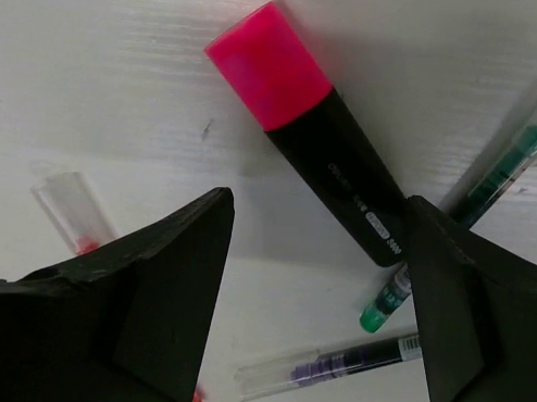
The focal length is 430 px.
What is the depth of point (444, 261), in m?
0.094
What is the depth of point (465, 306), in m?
0.079
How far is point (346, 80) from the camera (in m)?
0.144
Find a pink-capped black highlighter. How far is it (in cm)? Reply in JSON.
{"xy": [261, 57], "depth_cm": 12.7}
